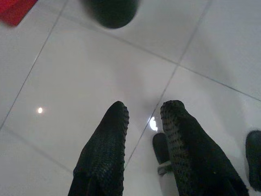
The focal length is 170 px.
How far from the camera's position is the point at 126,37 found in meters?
0.670

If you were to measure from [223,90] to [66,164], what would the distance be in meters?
0.650

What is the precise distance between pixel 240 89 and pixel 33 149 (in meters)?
0.835

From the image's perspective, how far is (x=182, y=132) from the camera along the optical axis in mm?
69

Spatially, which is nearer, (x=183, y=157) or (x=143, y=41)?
(x=183, y=157)

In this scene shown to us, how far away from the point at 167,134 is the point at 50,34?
2.696 feet

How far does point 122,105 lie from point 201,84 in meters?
0.559

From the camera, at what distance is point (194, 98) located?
1.955 feet

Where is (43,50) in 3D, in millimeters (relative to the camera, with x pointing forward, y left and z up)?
(744, 395, 221)

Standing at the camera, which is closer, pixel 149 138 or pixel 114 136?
pixel 114 136

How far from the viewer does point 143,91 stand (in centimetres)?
62.9

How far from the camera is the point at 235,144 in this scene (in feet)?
1.844

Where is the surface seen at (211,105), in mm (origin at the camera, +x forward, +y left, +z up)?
(582, -281, -24)

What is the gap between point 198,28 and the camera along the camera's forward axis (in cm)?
61.9

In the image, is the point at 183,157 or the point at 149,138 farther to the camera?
the point at 149,138

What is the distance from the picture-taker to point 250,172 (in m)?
0.553

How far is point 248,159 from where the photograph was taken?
559 mm
